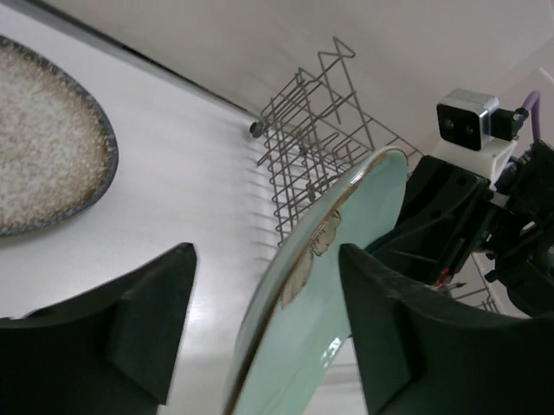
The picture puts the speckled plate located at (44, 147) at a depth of 15 inches.
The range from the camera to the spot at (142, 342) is 4 inches.
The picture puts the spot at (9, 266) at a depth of 13 inches.
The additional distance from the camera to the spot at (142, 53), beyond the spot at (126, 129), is 4 inches.
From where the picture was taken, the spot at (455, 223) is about 11 inches away.
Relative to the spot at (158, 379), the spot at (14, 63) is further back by 12 inches.
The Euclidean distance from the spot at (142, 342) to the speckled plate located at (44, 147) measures 16 inches.
